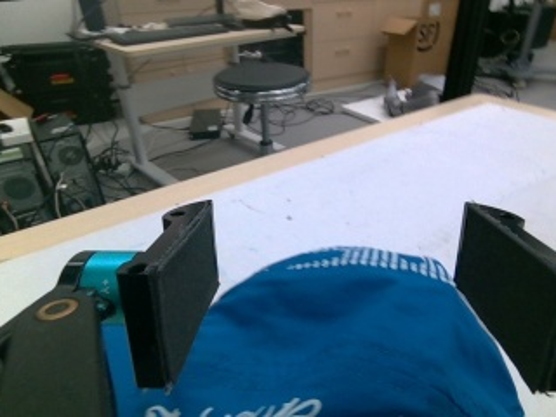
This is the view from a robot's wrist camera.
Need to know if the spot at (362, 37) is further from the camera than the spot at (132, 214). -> yes
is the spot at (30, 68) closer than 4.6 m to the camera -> yes
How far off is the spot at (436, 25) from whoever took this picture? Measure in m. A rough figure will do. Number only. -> 2.8
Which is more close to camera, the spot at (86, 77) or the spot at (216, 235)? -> spot at (216, 235)
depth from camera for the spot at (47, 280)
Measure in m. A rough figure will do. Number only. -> 0.3
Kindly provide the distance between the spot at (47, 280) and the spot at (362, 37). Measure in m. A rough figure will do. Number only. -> 3.1
